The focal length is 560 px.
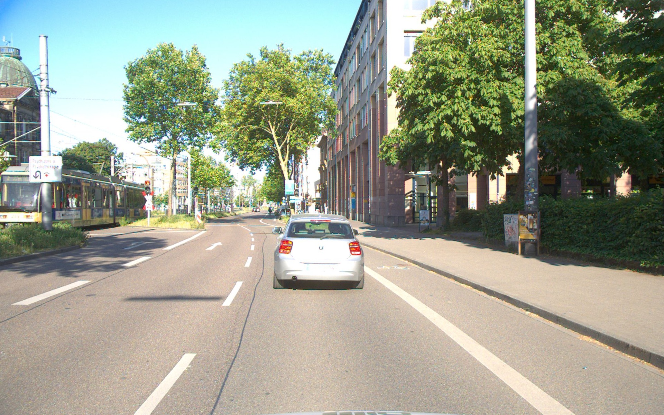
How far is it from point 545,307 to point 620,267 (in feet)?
17.9

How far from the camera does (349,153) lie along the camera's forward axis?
63.8 m

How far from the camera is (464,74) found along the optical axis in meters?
18.0

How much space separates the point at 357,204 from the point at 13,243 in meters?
42.4

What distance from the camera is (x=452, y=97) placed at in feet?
62.7

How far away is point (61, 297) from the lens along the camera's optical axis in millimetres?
9528

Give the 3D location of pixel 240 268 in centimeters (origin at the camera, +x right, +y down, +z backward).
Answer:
(-248, 158, -1427)

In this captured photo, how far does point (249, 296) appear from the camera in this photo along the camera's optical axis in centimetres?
990

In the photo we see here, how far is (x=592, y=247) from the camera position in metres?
14.6

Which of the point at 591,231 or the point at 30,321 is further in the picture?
the point at 591,231

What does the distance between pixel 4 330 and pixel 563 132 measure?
16.3 m

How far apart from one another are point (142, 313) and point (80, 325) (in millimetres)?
1010

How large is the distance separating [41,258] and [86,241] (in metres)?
5.54

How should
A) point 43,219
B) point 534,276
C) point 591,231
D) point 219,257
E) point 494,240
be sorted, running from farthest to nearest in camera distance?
point 43,219, point 494,240, point 219,257, point 591,231, point 534,276

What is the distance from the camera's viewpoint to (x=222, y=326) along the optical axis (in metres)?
7.40

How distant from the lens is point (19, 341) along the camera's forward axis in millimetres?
6446

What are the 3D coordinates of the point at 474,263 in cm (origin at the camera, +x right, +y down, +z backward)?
(364, 150, -1480)

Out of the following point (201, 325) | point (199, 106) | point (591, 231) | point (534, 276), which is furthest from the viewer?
point (199, 106)

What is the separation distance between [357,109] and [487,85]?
39.5 meters

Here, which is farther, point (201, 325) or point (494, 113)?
point (494, 113)

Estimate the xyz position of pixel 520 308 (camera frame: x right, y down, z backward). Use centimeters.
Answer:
(297, 161, -905)

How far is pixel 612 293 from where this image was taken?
9346mm

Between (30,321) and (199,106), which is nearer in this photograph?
(30,321)
